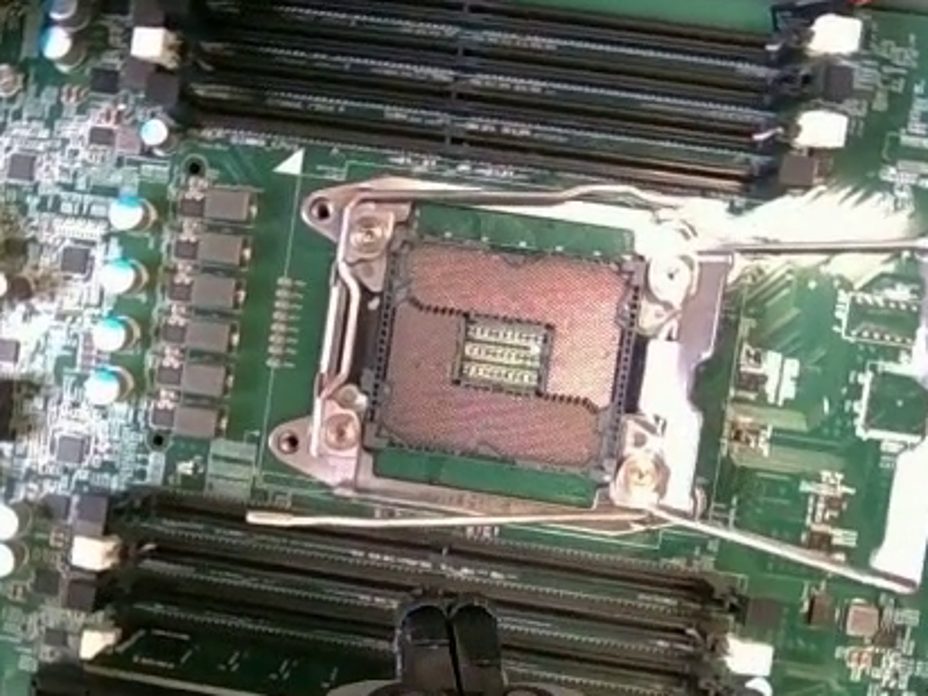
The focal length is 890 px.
Operator: Hey, how wide's the empty processor socket at (497, 358)? Answer in inches. Digits only.
Robot: 2.4
Operator: What depth would a depth sensor at the camera report for the empty processor socket at (497, 358)? Answer in inches. Digits only.
Robot: 8.3
